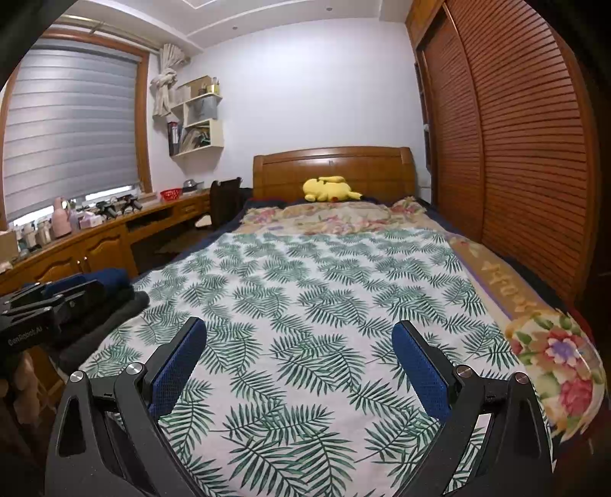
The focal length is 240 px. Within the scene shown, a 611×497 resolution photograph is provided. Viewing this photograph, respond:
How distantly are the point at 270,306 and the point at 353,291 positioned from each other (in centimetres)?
23.4

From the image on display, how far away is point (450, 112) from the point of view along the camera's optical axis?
1028mm

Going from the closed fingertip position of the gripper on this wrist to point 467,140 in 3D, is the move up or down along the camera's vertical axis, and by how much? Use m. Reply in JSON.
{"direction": "up", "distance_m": 0.643}

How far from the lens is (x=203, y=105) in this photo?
5.917 feet

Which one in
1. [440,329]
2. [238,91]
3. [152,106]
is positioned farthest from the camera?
[238,91]

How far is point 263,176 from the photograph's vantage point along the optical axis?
6.765 feet

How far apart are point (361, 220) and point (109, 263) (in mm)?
1561

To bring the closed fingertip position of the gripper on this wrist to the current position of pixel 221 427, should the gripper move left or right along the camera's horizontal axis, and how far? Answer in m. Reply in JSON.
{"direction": "left", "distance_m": 0.116}

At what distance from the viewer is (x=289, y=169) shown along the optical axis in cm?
199.6

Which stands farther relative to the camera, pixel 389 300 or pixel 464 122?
pixel 464 122

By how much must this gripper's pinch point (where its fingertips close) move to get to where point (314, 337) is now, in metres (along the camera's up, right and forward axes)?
(-0.143, 0.031, 0.358)

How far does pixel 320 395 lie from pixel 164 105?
7.813 ft

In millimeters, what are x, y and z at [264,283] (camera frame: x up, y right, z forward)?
(-93, -112, 757)

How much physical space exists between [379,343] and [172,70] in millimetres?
2575

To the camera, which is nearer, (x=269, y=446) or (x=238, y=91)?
(x=269, y=446)

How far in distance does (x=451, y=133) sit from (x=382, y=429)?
1546mm

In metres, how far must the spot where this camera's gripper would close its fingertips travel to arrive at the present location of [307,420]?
0.255

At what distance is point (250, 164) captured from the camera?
2141 millimetres

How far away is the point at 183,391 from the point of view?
1.090ft

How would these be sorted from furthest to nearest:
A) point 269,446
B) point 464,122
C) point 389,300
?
1. point 464,122
2. point 389,300
3. point 269,446

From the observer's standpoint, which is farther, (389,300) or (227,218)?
(227,218)

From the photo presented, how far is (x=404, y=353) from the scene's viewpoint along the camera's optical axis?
0.097m

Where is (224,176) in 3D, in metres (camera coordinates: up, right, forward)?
(0.790, -0.762, 2.234)

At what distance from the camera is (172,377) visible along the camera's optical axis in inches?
2.90

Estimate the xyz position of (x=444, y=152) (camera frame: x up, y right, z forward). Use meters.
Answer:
(0.685, 0.983, 1.261)

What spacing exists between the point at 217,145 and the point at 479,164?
6.952ft

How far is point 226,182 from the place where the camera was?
1557 mm
